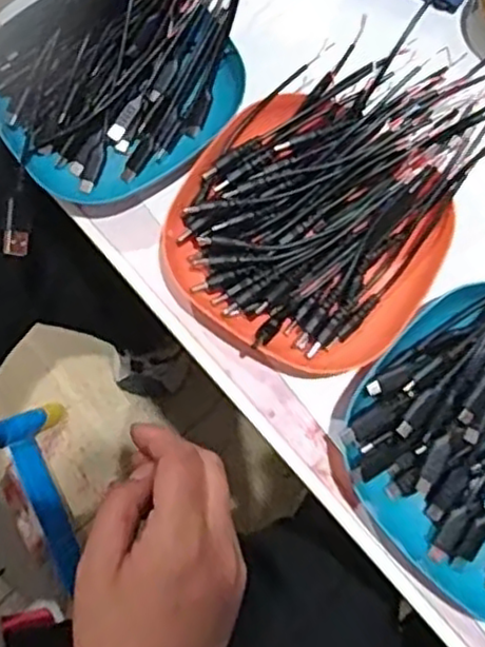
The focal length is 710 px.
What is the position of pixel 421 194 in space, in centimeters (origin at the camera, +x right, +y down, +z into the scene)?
(9.7, -7.1, 38.3)

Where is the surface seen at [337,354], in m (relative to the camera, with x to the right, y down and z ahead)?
(0.050, 0.014, 0.389)

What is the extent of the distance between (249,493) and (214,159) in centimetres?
57.0

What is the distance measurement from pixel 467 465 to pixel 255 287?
13.5cm

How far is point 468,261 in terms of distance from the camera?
412mm

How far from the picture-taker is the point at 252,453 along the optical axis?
91.0 cm

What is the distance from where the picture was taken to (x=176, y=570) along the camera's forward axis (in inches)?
13.14

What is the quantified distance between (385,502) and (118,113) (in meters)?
0.254

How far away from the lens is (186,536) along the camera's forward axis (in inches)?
13.33

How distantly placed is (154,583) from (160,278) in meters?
0.153

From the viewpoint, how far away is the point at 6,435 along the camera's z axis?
0.829m

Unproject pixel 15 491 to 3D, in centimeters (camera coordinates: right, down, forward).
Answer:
(-27.1, 19.2, 89.6)

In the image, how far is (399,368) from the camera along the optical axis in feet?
1.221

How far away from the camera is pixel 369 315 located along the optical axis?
0.391 meters

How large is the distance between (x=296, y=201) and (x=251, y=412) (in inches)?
4.58

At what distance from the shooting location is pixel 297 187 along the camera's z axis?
0.387 meters

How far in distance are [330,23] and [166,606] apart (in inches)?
13.39

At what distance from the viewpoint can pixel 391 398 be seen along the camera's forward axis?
370mm
